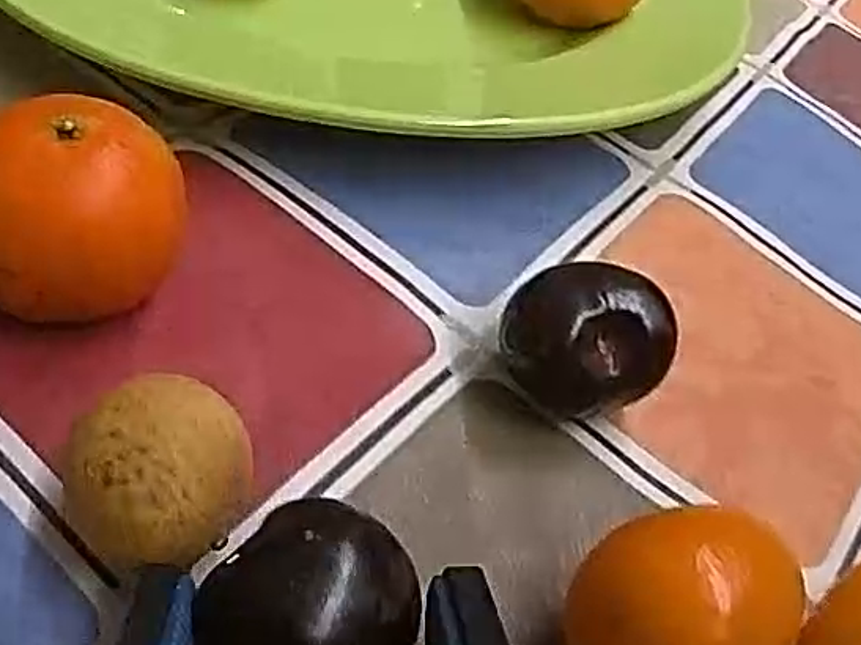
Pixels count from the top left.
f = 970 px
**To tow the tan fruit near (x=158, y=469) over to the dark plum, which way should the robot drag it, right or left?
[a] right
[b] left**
[a] right

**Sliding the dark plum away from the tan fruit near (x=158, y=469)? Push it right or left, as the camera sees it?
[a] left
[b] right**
[b] right

